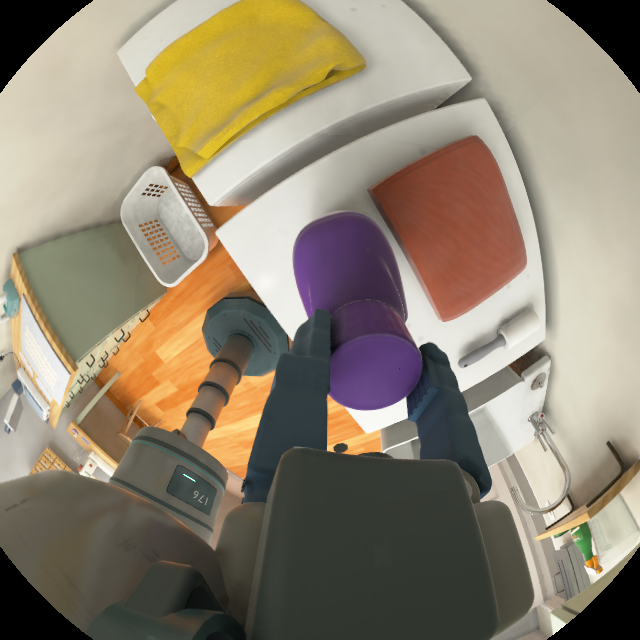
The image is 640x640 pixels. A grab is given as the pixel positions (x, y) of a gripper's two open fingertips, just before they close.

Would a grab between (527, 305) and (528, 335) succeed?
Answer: No

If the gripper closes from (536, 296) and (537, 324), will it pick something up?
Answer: No

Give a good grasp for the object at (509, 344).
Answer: [[501, 320], [503, 351]]

